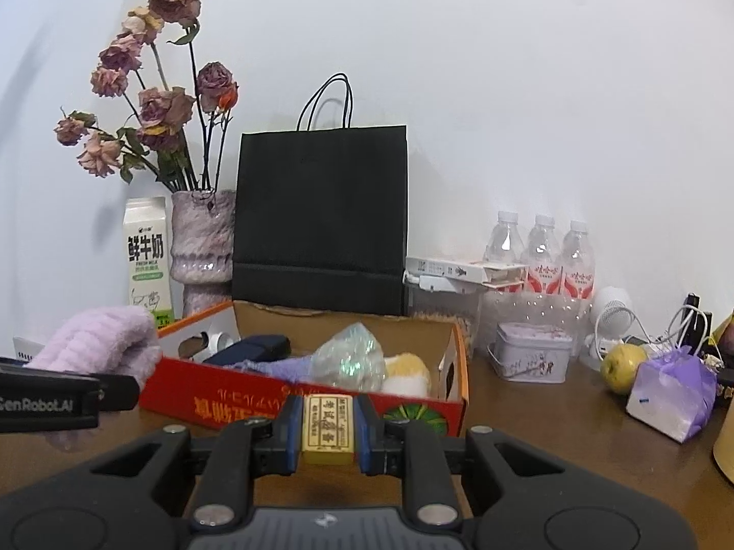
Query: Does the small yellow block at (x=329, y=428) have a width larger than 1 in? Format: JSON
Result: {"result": false}
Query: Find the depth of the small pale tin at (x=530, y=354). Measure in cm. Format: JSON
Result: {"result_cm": 44.1}
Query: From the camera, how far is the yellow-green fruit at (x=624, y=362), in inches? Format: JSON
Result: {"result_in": 14.6}
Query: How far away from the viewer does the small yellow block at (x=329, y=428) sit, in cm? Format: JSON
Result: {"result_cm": 10.8}
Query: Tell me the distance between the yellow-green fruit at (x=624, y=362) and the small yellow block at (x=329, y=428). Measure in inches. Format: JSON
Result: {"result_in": 18.1}
